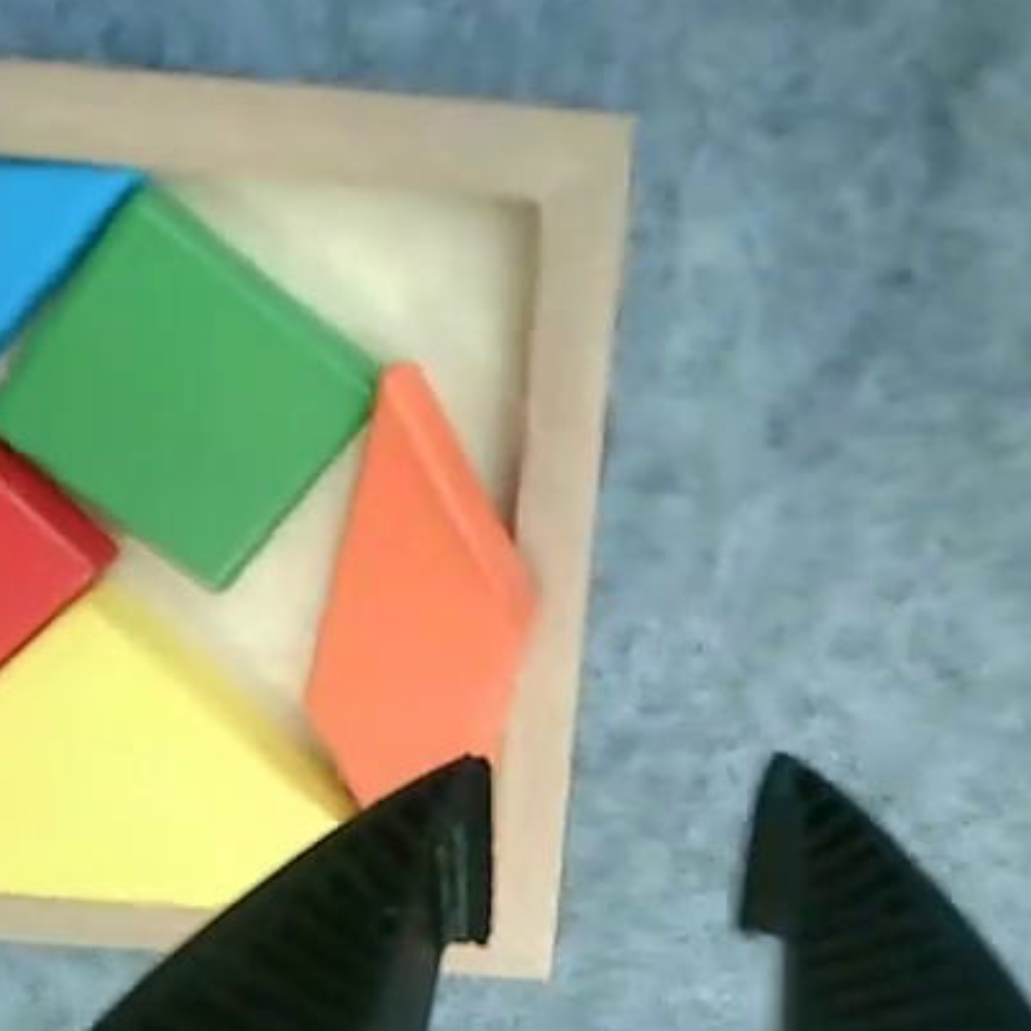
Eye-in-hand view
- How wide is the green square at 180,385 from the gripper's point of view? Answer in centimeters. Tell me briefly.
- The green square at 180,385 is roughly 3.6 cm across.
